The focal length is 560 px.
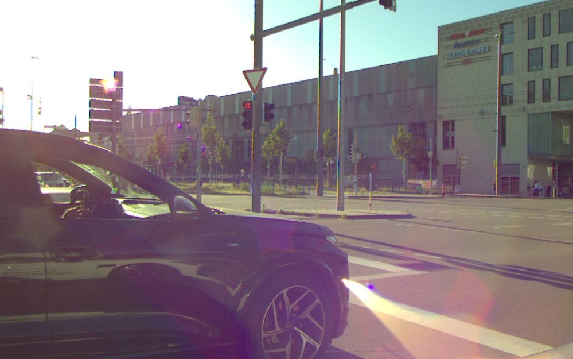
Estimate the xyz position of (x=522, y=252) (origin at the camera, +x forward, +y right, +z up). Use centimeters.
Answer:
(1054, 415, -123)

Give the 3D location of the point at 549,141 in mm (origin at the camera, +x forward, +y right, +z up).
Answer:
(66248, 28980, 4120)

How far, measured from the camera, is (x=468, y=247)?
10806mm

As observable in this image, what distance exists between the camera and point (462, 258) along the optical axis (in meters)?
9.57

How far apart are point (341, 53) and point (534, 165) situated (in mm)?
56293

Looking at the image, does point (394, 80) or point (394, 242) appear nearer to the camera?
point (394, 242)

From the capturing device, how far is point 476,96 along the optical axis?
71.9m

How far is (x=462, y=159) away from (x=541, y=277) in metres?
64.6

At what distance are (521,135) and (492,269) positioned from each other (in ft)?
210

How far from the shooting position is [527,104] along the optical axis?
67407mm

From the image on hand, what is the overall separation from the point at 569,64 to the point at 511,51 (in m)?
6.75

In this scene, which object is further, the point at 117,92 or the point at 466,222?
the point at 117,92

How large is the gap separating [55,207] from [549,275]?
689cm

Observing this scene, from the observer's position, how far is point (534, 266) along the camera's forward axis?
9.01 metres

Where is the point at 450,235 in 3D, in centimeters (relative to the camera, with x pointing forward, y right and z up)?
(1271, 351, -116)

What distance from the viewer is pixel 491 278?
791cm

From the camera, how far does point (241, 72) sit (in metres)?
16.2

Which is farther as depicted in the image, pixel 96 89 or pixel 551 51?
pixel 551 51

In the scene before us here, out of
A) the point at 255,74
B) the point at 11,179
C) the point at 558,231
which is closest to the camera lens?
the point at 11,179

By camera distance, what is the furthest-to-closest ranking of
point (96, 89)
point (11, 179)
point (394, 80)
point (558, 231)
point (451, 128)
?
point (394, 80) > point (451, 128) > point (96, 89) > point (558, 231) > point (11, 179)

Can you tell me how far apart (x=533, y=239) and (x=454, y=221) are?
3.93 metres

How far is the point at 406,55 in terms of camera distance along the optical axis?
79.8 m

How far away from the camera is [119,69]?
1274 inches
